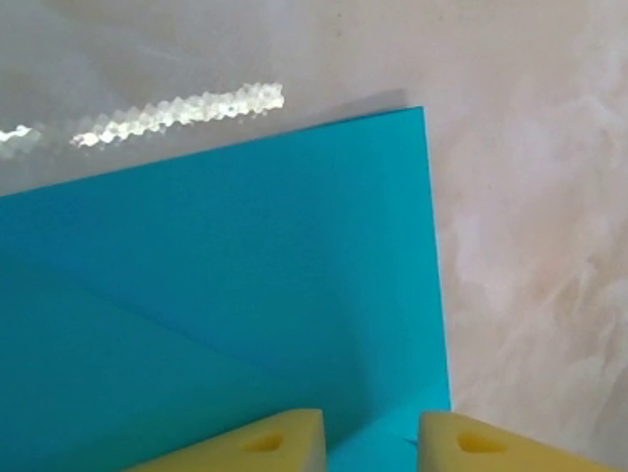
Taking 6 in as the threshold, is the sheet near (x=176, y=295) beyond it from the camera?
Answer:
No.
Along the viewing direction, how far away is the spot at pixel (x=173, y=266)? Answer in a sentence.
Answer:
It's 3.0 in away.
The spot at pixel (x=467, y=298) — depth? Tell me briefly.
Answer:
About 4.4 in.
